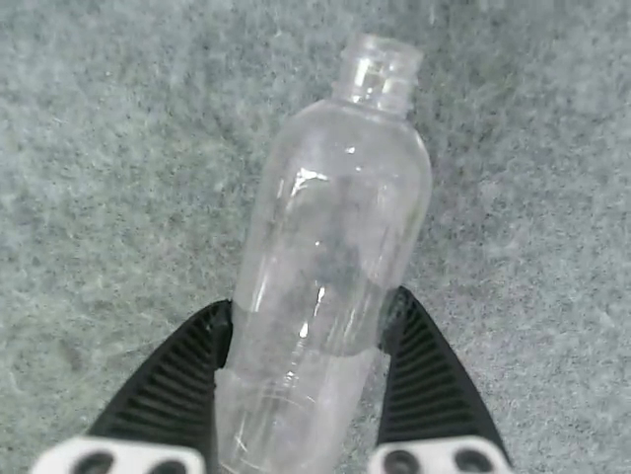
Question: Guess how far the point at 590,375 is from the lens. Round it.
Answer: Looks like 20 centimetres.

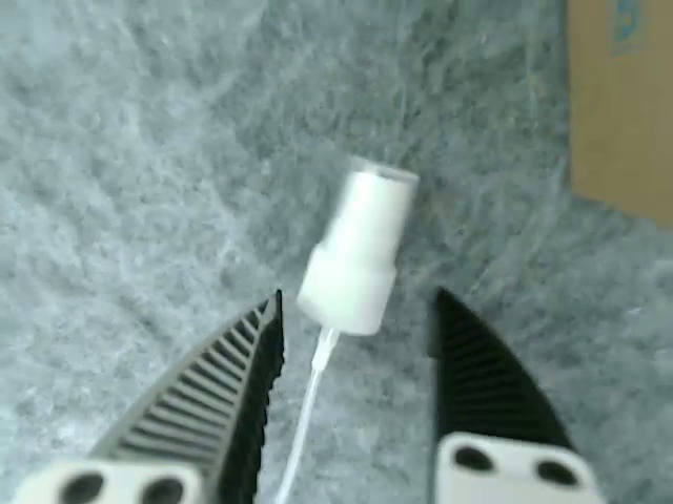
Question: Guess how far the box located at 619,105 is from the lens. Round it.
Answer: Looks like 10 centimetres.

